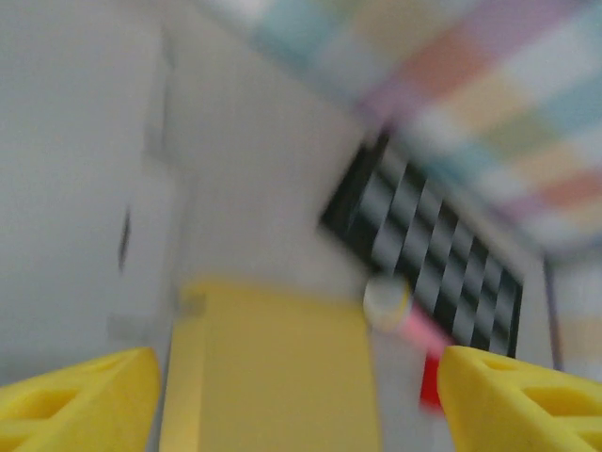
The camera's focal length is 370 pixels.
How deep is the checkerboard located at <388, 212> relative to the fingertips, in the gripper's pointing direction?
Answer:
353 millimetres or so.
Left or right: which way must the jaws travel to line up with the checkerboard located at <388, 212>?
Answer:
Right, no doubt.
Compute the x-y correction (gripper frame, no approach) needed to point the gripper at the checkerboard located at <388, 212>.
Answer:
The gripper should go 115 millimetres to the right and 113 millimetres down.
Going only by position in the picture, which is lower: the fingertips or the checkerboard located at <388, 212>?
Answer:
In the picture, the fingertips appear lower than the checkerboard located at <388, 212>.
